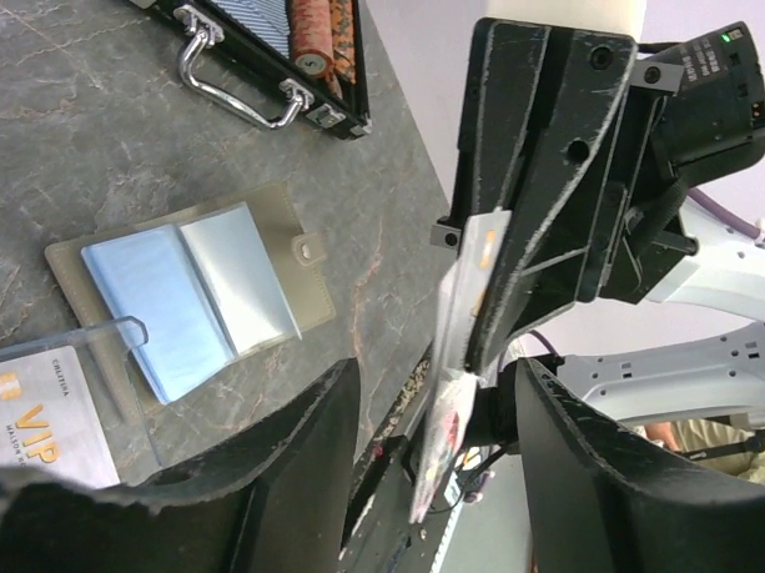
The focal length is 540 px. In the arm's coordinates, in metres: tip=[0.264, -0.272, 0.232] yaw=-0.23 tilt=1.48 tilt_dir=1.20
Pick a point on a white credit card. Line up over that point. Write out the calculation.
White credit card: at (14, 411)
Where the gripper would land: (31, 466)
Offset right in the picture ≈ -0.021 m
Offset up in the picture ≈ 0.018 m
Picture right, in the arm's axes = (cos(yaw), sin(yaw)) = (cos(-0.23), sin(-0.23)) = (0.974, -0.228)
Picture up, in the arm's axes = (-sin(yaw), cos(yaw)) = (0.228, 0.974)
Move = offset right * picture right + offset up * picture up = -0.021 * (0.974, -0.228) + 0.018 * (0.228, 0.974) = (-0.016, 0.022) m
Goal = tip + move = (0.264, -0.272) + (-0.016, 0.022) = (0.248, -0.250) m
Length of the move = sqrt((-0.016)^2 + 0.022^2) = 0.027 m
Already lined up (within 0.02 m)? 0.027 >= 0.02, so no
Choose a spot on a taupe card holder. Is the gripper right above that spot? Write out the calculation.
Taupe card holder: at (293, 246)
Where the gripper would land: (31, 466)
Offset right in the picture ≈ 0.071 m
Offset up in the picture ≈ 0.142 m
Picture right, in the arm's axes = (cos(yaw), sin(yaw)) = (cos(-0.23), sin(-0.23)) = (0.974, -0.228)
Picture up, in the arm's axes = (-sin(yaw), cos(yaw)) = (0.228, 0.974)
Move = offset right * picture right + offset up * picture up = 0.071 * (0.974, -0.228) + 0.142 * (0.228, 0.974) = (0.102, 0.122) m
Goal = tip + move = (0.264, -0.272) + (0.102, 0.122) = (0.366, -0.150) m
Length of the move = sqrt(0.102^2 + 0.122^2) = 0.159 m
Lined up (within 0.02 m)? 0.159 >= 0.02, so no
